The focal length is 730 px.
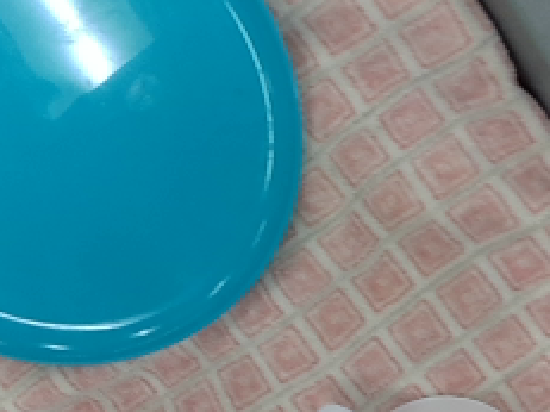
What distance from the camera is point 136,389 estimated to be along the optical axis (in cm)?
28.7

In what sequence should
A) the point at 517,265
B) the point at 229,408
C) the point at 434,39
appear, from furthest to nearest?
1. the point at 229,408
2. the point at 517,265
3. the point at 434,39

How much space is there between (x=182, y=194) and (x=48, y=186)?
4.7 cm

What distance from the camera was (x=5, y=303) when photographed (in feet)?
0.886

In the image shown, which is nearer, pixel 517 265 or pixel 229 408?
pixel 517 265

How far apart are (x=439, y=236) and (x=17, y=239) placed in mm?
151

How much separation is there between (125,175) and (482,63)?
0.125 meters

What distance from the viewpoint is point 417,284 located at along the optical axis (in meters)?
0.265

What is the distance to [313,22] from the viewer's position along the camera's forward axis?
0.235 meters

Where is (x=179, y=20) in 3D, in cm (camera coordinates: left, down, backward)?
(3.1, -6.0, -23.5)

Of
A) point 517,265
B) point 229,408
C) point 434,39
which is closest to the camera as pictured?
point 434,39

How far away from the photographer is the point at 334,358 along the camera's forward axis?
26.8cm

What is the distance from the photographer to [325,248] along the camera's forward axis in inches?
10.25

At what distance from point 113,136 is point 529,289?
155 millimetres

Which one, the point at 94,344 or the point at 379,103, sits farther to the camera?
the point at 94,344

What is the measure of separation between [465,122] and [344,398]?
0.109 m

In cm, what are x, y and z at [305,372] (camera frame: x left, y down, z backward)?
(-1.1, 6.2, -27.0)

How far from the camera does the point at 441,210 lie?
255mm

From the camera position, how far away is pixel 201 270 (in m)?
0.261

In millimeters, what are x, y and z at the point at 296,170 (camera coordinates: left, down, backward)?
(-7, -12, -243)

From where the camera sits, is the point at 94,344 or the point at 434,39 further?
the point at 94,344

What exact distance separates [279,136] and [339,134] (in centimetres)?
2.2

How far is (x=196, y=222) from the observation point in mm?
256
